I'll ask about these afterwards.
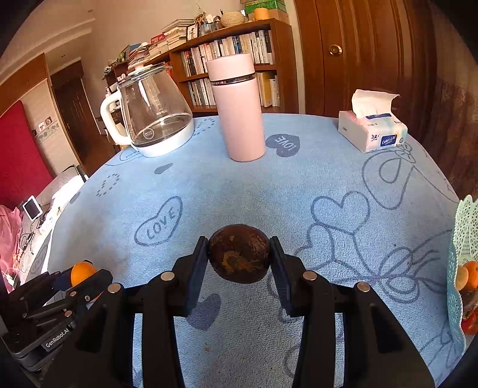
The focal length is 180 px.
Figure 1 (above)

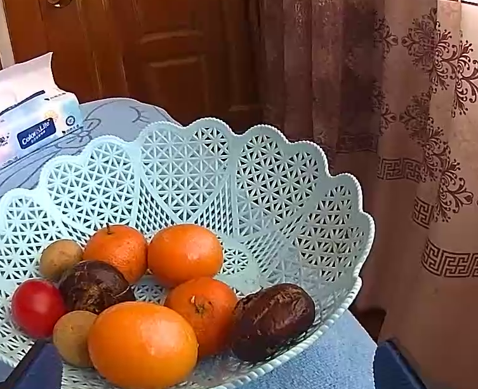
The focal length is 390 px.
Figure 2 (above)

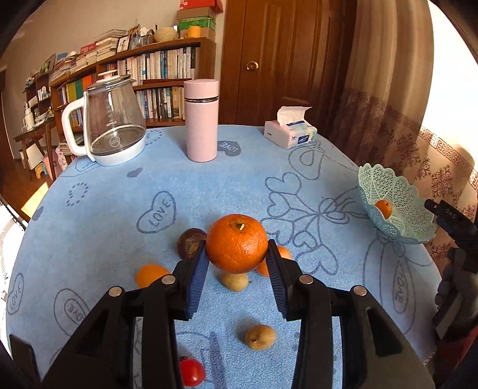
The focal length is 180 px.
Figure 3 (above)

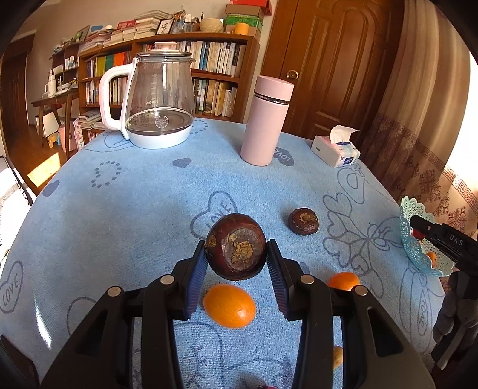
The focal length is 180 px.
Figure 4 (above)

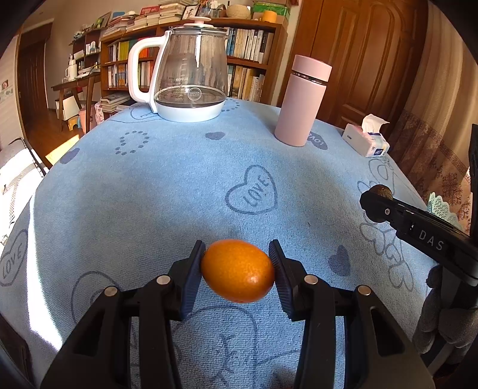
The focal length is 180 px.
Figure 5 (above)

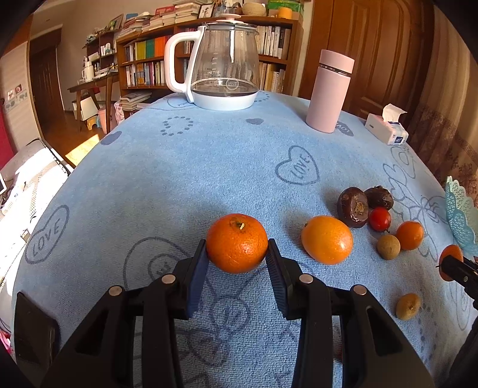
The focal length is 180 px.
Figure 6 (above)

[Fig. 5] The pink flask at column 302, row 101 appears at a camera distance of 255mm.
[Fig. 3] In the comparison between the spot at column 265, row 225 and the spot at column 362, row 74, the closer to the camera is the spot at column 265, row 225.
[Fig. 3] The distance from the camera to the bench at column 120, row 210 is 243mm.
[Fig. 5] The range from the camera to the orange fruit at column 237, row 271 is 88mm.
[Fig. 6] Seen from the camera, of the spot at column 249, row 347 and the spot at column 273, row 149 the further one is the spot at column 273, row 149.
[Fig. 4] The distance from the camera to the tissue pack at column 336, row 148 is 390mm.
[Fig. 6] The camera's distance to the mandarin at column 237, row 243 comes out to 98mm.
